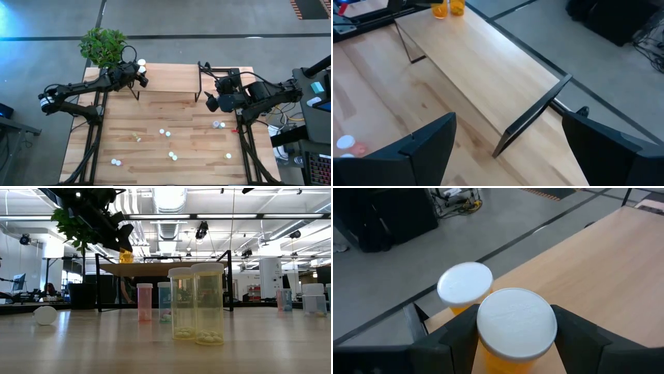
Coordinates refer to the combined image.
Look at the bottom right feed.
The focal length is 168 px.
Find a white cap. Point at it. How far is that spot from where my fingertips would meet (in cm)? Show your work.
Where the fingertips would meet: at (515, 311), depth ≈ 11.0 cm
White cap: at (517, 322), depth ≈ 9.1 cm
Forward = object depth - fingertip depth = 9.1 - 11.0 = -1.9 cm
Right of the fingertips ≈ -0.1 cm
Down from the fingertips ≈ 0.3 cm
Distance = sqrt(forward^2 + right^2 + down^2) = sqrt((-1.9)^2 + (-0.1)^2 + 0.3^2) = 1.9 cm
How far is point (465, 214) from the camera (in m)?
2.547
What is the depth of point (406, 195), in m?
1.937
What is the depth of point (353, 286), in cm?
172.7
